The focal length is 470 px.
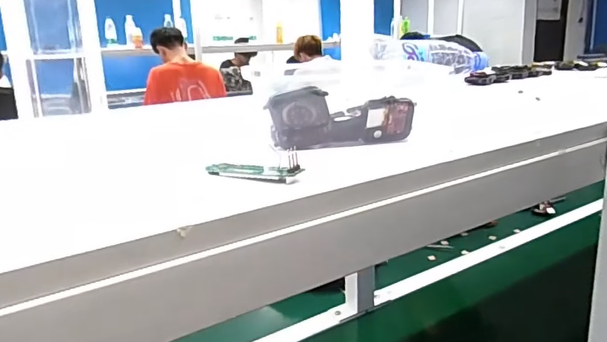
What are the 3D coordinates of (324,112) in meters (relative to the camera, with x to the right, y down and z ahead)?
(0.017, -0.044, 0.352)

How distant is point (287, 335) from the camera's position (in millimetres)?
860

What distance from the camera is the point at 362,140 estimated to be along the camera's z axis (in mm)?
370

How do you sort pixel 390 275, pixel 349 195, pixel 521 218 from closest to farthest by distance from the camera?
1. pixel 349 195
2. pixel 390 275
3. pixel 521 218

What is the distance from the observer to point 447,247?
3.588 feet

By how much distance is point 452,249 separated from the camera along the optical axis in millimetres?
1085

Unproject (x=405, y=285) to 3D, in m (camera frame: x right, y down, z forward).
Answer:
(0.205, 0.226, 0.934)

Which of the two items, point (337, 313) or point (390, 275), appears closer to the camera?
point (337, 313)

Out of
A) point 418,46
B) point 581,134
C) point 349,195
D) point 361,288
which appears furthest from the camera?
point 361,288

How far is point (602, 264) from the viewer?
443mm

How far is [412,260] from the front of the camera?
3.442 ft

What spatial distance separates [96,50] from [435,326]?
50.69 inches

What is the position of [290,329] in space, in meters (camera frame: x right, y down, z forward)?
(-0.018, 0.284, 0.877)

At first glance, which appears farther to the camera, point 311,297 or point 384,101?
point 311,297

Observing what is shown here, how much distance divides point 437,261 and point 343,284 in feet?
0.882

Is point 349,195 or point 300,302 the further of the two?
point 300,302

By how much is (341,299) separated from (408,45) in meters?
0.496

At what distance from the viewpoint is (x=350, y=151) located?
0.357 metres

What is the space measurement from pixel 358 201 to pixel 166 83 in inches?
95.29

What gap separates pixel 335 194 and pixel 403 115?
119mm

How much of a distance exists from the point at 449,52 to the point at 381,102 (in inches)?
15.69

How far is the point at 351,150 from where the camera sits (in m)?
0.359

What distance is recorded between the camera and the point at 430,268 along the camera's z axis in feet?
3.426
